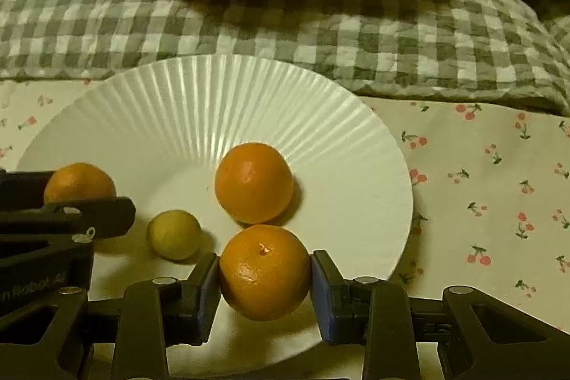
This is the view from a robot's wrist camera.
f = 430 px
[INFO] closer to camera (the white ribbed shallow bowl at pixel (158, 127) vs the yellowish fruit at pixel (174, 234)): The yellowish fruit.
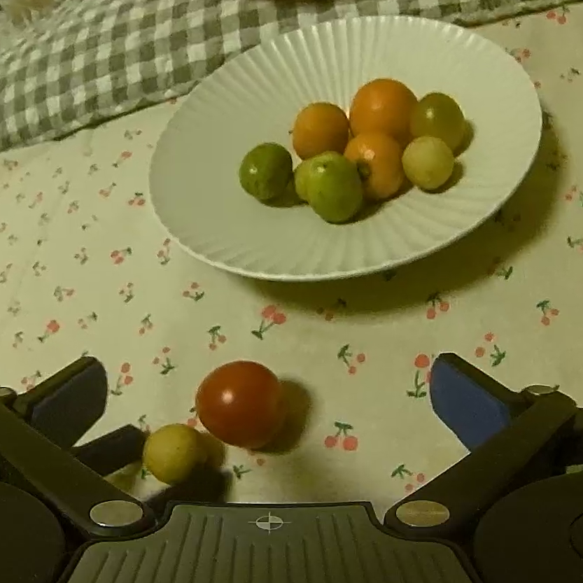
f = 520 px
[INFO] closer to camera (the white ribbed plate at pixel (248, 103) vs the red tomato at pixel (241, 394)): The red tomato.
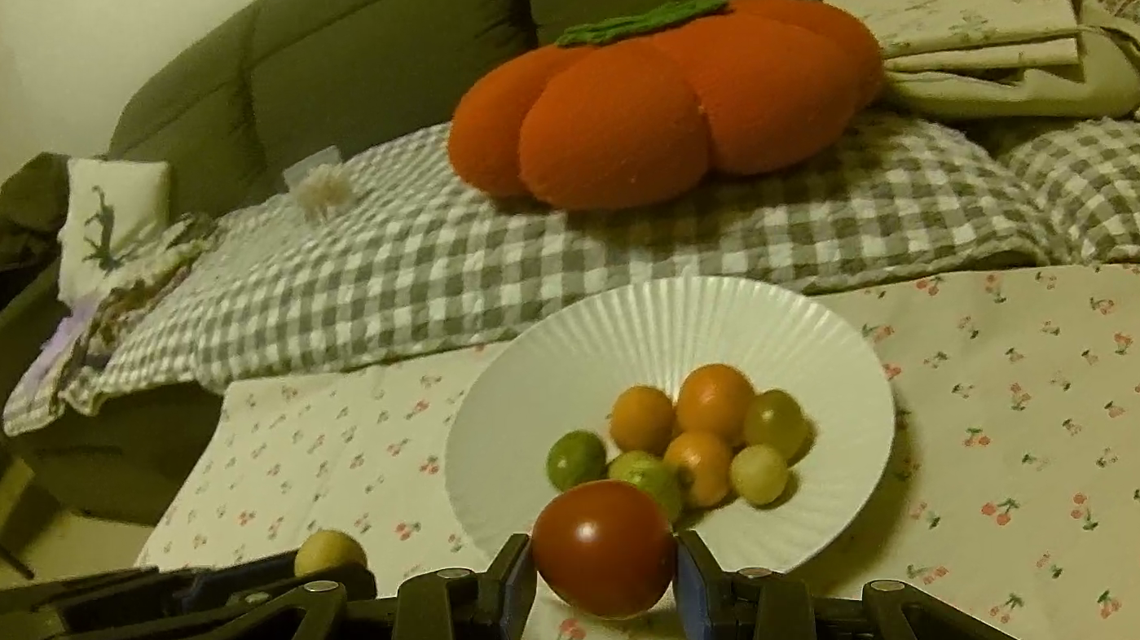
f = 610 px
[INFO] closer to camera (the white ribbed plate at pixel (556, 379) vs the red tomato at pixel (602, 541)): The red tomato.
